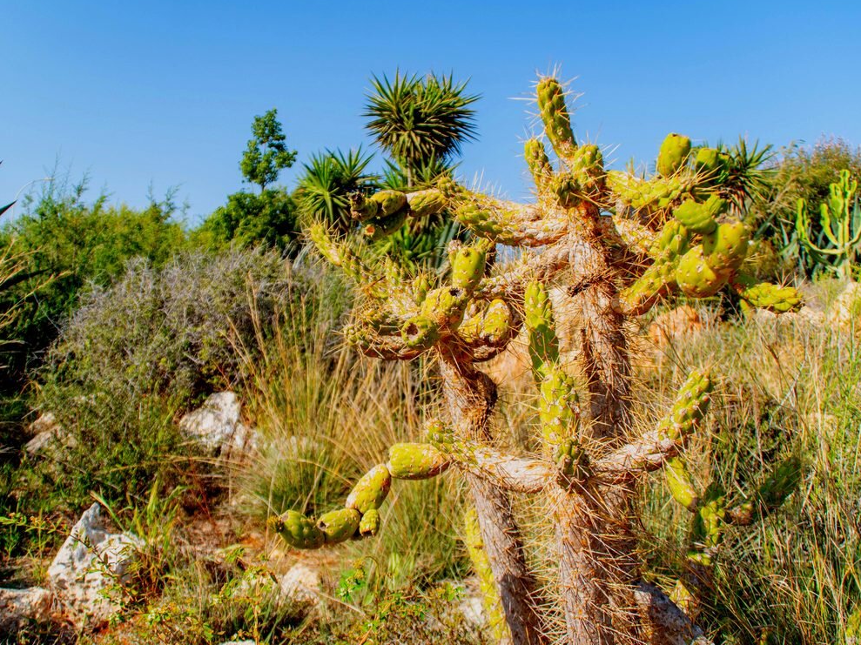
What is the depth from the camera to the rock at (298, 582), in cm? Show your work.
Edge pixels: (279, 583), (321, 582)
Actual span parallel to the image plane ≈ 19.1 cm
Span in the image = sqrt((321 - 279)^2 + (583 - 582)^2) = 42 px
Focal length ≈ 690 px
Depth = focal length * actual span / span in the image = 690 * 19.1 / 42 = 313.8 cm
